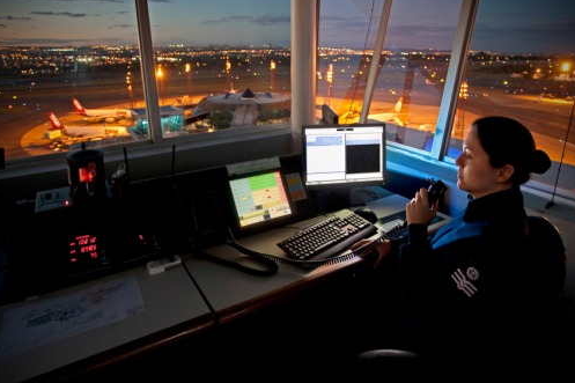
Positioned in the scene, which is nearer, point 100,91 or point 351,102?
point 351,102

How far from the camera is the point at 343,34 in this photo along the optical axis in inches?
147

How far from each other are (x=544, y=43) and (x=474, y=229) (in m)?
2.30

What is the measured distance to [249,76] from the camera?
759 cm

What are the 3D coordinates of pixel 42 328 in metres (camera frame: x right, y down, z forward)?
(-0.83, 0.46, 1.11)

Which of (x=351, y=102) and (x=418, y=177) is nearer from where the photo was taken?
(x=418, y=177)

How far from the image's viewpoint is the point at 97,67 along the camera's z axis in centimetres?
303

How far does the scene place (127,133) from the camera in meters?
2.92

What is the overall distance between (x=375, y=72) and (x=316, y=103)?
2.10 feet

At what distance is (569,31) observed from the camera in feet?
7.84

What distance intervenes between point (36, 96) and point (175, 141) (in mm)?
11405

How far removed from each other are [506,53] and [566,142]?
4.04 feet

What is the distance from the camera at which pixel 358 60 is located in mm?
3520

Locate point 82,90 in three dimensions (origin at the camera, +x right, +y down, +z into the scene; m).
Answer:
(-7.34, -3.59, 12.13)

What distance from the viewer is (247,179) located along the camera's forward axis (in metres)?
1.77

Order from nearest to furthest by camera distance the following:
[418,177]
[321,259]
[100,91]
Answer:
[321,259] → [418,177] → [100,91]

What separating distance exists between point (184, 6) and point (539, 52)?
3.04 m

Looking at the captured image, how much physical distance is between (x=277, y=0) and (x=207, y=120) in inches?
50.9

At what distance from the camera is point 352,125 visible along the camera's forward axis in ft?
6.81

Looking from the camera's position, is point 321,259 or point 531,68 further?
point 531,68

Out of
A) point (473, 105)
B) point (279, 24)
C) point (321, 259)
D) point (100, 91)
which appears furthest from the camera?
point (100, 91)

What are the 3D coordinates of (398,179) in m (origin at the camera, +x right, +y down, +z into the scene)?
(0.78, -0.08, 2.37)

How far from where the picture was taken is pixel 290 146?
3239mm
